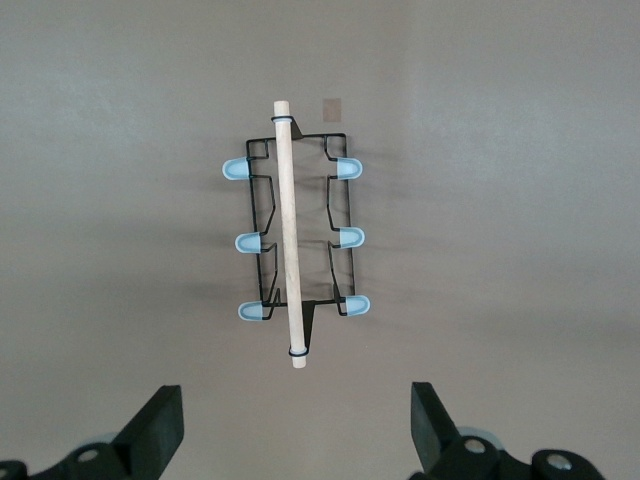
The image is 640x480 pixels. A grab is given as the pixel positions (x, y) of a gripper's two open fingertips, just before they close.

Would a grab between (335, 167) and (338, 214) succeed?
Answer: No

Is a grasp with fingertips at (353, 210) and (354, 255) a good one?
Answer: Yes

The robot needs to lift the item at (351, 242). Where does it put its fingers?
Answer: [[330, 241], [370, 225]]

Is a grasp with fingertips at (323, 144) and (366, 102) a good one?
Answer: No

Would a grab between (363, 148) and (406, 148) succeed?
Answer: No

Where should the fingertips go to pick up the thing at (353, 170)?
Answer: [[326, 169], [369, 169]]

